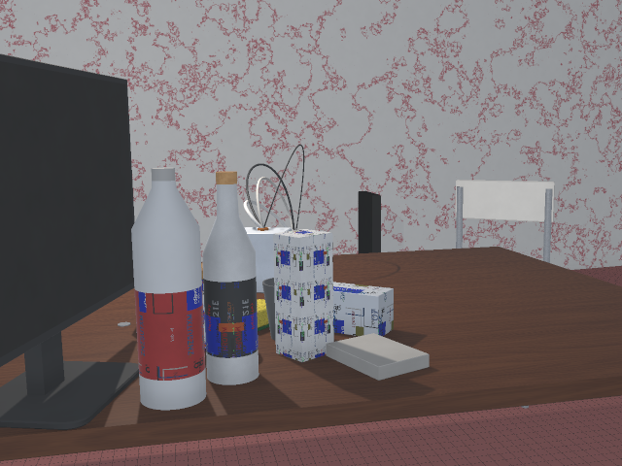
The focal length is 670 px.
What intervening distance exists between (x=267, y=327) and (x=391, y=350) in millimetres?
292

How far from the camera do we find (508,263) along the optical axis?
71.27 inches

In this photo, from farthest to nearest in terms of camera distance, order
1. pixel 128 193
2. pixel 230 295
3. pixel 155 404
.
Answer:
pixel 128 193
pixel 230 295
pixel 155 404

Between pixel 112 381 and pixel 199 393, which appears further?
pixel 112 381

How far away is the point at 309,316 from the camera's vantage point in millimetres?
1046

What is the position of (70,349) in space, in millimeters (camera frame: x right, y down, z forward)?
(-405, 196, 1131)

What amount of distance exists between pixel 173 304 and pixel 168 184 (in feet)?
0.501

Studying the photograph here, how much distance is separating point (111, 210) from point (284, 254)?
0.293 metres

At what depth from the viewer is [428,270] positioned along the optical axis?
173.6cm

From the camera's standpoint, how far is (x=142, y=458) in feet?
7.330

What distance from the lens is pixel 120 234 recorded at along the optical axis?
1.127m

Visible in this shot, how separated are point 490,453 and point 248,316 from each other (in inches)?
62.02

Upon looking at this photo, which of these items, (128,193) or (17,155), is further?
(128,193)

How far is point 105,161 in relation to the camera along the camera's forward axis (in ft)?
3.496

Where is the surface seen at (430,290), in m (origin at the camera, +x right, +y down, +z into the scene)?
(0.268, 0.130, 1.511)

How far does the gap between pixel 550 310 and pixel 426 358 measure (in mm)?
442

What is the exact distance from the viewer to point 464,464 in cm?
216.2

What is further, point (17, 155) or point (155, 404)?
point (155, 404)

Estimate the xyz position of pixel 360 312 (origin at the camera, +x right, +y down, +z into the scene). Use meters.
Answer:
(0.085, 0.138, 1.170)

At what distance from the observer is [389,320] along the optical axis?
1.195 metres

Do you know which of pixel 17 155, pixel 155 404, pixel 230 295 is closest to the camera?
pixel 17 155

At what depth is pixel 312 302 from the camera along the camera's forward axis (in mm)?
1047

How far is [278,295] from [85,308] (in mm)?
293
